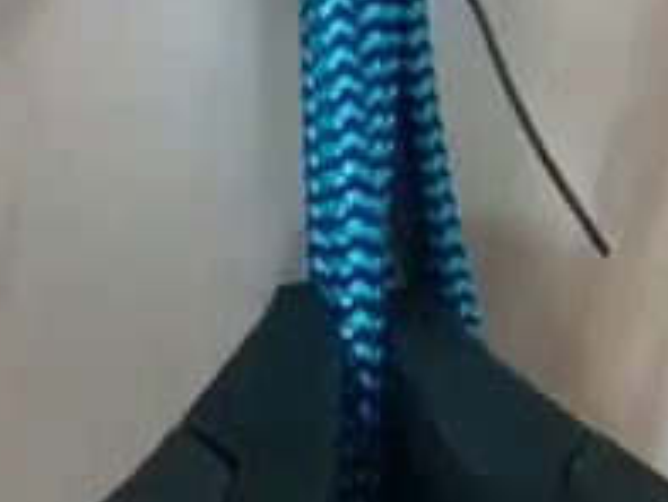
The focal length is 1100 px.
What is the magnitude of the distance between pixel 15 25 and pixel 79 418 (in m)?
0.034

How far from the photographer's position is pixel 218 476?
69 mm

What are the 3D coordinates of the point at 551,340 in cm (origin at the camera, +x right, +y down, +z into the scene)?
(1.9, 0.8, 10.2)

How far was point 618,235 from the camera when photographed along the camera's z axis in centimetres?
10.3

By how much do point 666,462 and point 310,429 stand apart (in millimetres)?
44

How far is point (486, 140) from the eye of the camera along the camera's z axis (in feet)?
0.328

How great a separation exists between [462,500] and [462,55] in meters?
0.044

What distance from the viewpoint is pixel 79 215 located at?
9.3cm

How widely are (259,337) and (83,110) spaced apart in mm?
25

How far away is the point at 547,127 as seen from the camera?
0.331 ft

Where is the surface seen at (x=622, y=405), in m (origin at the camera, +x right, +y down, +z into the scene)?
(0.026, 0.014, 0.104)

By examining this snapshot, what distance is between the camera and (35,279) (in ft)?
0.305

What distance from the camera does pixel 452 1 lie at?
0.099 metres

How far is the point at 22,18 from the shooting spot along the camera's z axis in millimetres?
91

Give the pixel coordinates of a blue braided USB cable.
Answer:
(347, 62)
